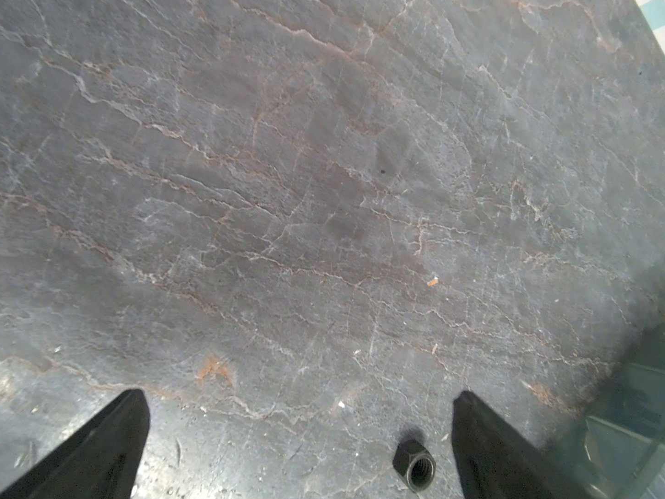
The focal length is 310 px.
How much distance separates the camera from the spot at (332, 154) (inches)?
I'd estimate 6.9 inches.
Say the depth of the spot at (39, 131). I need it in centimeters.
The camera is 11.3 centimeters from the spot at (39, 131).
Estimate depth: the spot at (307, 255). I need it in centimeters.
Somewhere near 16.9 centimeters.
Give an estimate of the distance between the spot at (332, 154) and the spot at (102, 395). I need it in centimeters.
15.7 centimeters
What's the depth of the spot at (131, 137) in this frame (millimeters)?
About 129 millimeters.
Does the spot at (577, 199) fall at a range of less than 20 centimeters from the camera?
No
